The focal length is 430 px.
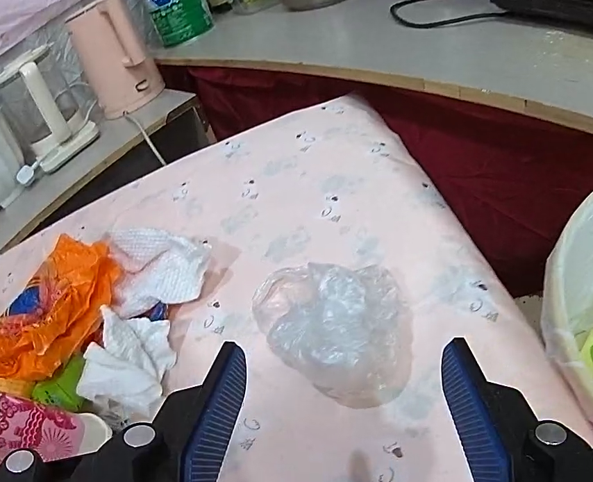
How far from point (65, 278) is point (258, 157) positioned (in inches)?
8.98

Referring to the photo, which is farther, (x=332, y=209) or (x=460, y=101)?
(x=460, y=101)

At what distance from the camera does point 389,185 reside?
34.7 centimetres

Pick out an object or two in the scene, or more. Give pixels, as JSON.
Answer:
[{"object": "crumpled clear plastic bag", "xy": [333, 326]}]

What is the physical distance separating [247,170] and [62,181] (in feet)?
1.436

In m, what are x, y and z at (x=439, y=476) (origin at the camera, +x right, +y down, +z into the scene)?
(0.068, 0.118, 0.183)

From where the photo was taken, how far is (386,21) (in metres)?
0.577

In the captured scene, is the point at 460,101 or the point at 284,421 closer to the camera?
the point at 284,421

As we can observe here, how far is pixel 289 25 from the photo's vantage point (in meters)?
0.699

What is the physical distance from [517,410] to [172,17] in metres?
0.943

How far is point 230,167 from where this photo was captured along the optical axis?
450mm

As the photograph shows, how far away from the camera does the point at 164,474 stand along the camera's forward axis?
0.070 m

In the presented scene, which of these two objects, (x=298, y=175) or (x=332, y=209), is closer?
(x=332, y=209)

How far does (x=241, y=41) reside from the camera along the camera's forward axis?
71.1 cm

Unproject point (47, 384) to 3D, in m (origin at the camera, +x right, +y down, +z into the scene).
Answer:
(-0.179, 0.099, 0.257)

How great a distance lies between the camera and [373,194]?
346mm

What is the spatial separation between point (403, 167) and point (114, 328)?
0.874 feet

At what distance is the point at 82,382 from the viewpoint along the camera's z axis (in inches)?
10.09
